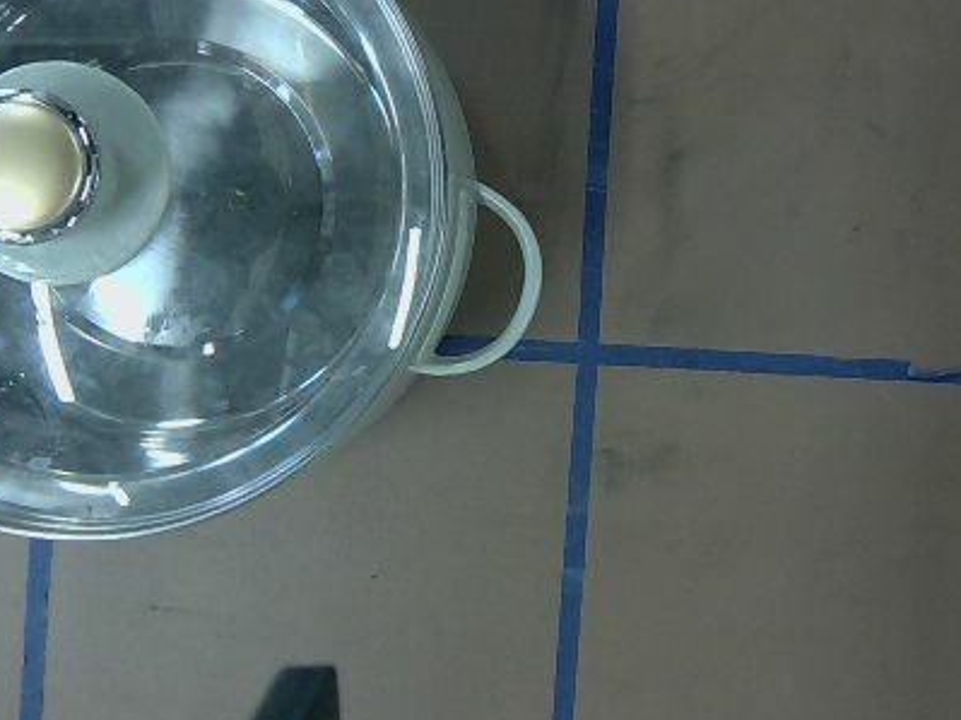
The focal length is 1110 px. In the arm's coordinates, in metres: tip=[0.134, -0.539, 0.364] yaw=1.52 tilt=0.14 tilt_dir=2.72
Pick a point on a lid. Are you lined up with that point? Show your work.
Lid: pixel (136, 246)
Where the gripper would land: (578, 424)
Offset right in the image ~ -0.146 m
Offset up in the image ~ 0.076 m
Image right, in the arm's axes = (cos(yaw), sin(yaw)) = (cos(1.52), sin(1.52)) = (0.051, 0.999)
Image up, in the arm's axes = (-sin(yaw), cos(yaw)) = (-0.999, 0.051)
Move = offset right * image right + offset up * image up = -0.146 * (0.051, 0.999) + 0.076 * (-0.999, 0.051) = (-0.083, -0.142) m
Goal = tip + move = (0.134, -0.539) + (-0.083, -0.142) = (0.051, -0.681) m
Distance to move = sqrt((-0.083)**2 + (-0.142)**2) = 0.164 m
Lined up (within 0.02 m)? 0.164 >= 0.02, so no
